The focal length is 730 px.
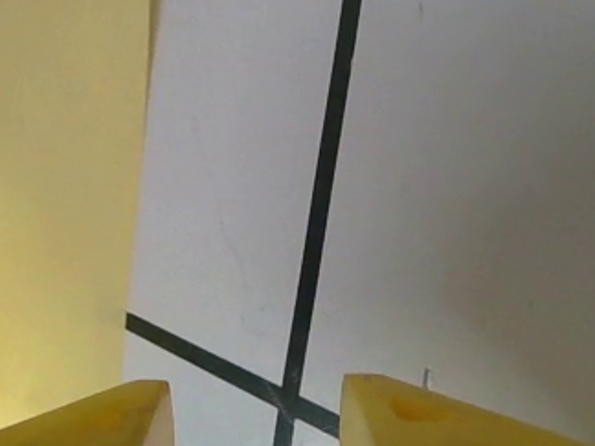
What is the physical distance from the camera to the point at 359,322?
12.3cm

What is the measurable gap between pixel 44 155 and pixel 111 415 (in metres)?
0.095

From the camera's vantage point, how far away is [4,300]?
0.171 meters

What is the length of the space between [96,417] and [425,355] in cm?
5.5

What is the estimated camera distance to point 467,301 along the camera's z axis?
4.38 inches

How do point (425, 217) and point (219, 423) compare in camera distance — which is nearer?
point (425, 217)

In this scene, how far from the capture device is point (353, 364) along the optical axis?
0.407ft

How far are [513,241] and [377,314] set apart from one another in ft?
0.085

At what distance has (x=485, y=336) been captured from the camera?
110mm

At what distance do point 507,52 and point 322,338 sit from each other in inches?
2.21

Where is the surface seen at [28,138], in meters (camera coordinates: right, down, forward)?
(-0.061, -0.019, 0.159)

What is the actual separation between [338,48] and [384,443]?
0.234 ft

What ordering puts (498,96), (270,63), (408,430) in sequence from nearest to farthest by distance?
(408,430) → (498,96) → (270,63)

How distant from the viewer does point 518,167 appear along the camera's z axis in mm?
106

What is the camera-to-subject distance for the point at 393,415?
0.080 meters

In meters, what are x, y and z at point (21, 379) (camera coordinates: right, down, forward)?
(-0.066, 0.037, 0.173)

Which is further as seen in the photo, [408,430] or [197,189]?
[197,189]

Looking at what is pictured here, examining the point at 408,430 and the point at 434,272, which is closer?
the point at 408,430

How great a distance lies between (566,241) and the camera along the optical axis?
0.335 ft

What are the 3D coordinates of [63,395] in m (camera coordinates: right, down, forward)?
(-0.055, 0.040, 0.169)

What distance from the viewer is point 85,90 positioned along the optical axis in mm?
155

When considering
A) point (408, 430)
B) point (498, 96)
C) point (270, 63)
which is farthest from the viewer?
point (270, 63)

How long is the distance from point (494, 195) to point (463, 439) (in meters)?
0.043
